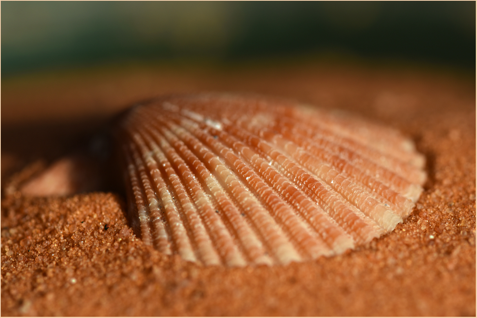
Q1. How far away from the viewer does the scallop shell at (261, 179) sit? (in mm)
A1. 44 millimeters.

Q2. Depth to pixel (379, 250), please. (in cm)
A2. 3.9 centimeters.

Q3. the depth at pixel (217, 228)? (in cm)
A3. 4.0 centimeters.

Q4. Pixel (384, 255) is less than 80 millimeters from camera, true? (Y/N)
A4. Y.

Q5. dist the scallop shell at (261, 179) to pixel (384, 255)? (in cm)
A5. 1.4 centimeters.

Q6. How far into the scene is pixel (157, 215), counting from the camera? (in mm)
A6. 43 millimeters.

